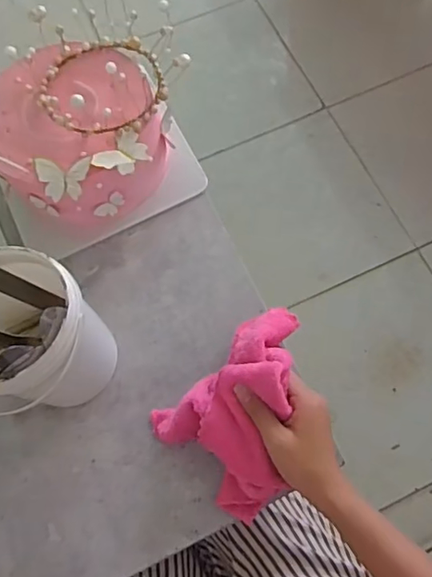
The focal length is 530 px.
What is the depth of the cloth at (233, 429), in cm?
46.2
